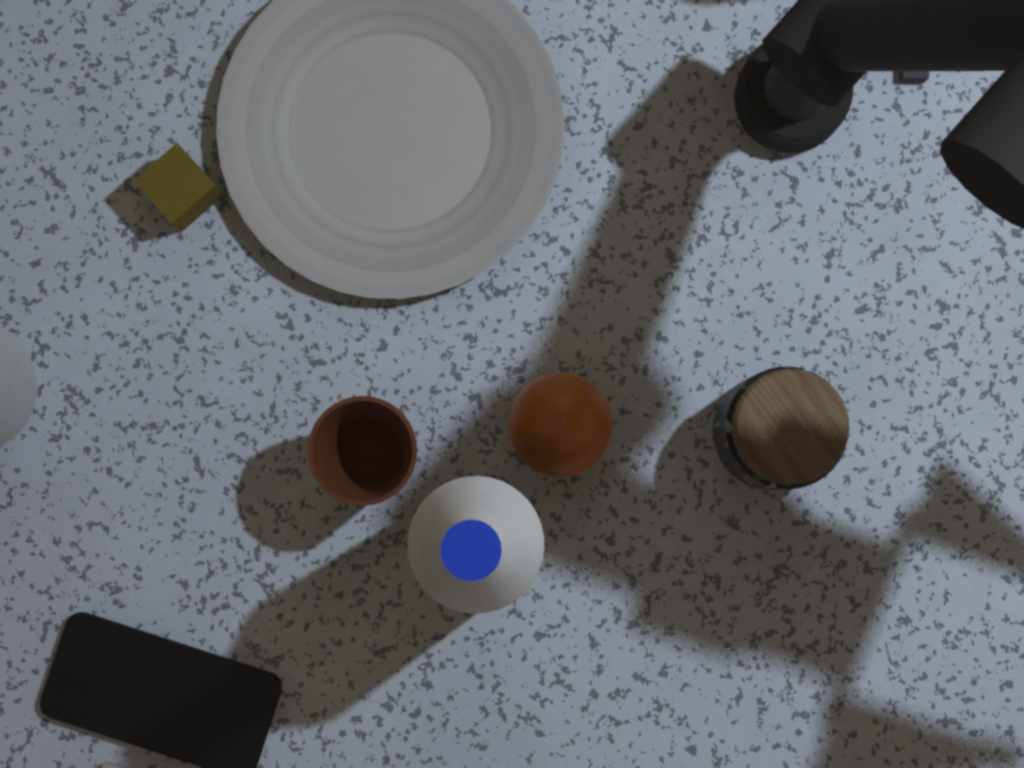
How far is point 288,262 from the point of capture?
1164 millimetres

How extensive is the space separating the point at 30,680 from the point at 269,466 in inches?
8.23

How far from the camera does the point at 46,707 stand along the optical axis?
115.7cm

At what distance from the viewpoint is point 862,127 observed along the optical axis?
1190 mm

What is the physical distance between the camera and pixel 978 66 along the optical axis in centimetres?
85.0

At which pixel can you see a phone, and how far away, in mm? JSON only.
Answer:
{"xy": [160, 694], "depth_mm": 1157}

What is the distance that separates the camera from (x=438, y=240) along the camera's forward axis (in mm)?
1176

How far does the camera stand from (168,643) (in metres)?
1.159

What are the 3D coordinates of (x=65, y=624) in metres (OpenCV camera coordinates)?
(-0.291, 0.157, 1.161)

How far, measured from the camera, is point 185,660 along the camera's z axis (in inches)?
45.61

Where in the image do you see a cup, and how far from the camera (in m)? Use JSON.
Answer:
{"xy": [362, 450], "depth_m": 1.172}

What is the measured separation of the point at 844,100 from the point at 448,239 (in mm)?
273

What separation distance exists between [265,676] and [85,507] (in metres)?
0.163

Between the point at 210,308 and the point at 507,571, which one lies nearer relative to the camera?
the point at 507,571

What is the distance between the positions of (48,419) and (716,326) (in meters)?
0.447

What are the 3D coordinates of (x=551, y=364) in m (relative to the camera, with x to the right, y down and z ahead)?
(0.026, -0.013, 1.180)

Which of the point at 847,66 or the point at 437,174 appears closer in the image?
the point at 847,66

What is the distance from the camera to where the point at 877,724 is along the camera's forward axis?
3.819ft

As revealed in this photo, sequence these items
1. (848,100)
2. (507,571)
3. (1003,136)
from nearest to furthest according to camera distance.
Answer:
(1003,136) → (507,571) → (848,100)
